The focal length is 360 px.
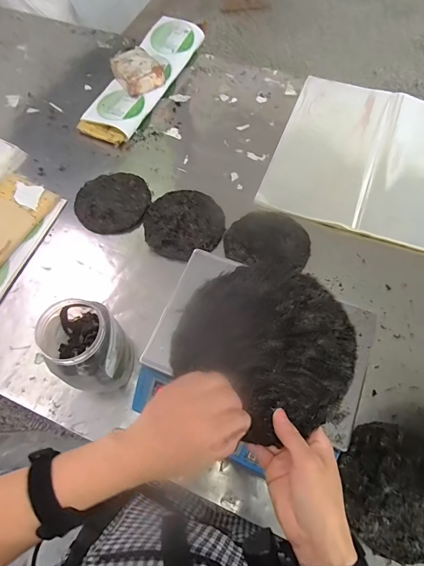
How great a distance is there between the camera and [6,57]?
1176 mm

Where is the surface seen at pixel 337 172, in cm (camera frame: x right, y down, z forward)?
(33.5, -29.4, 96.8)

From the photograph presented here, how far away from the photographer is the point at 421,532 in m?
0.580

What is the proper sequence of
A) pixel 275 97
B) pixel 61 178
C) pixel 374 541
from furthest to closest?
pixel 275 97 > pixel 61 178 > pixel 374 541

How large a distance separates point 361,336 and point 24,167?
0.989 meters

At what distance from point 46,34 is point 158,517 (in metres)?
1.548

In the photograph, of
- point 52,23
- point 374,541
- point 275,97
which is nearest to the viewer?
point 374,541

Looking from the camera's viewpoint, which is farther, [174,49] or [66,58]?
[66,58]

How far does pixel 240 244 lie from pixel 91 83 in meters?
0.795

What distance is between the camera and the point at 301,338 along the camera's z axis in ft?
1.283

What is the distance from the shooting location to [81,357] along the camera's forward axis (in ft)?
1.861

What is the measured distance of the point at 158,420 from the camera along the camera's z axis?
0.333 metres

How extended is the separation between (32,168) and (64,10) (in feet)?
3.316

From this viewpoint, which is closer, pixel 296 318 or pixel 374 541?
pixel 296 318

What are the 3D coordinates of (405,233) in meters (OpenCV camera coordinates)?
(0.494, -0.126, 0.932)

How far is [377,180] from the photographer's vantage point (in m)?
0.993

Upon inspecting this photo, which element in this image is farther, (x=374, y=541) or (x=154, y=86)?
(x=154, y=86)

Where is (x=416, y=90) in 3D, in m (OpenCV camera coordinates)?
(1.251, -1.178, 2.237)

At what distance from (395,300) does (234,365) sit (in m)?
0.575

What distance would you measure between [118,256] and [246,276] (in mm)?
540

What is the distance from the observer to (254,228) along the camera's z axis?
2.866ft

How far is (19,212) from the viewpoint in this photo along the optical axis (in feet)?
2.998

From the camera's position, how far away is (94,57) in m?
1.235
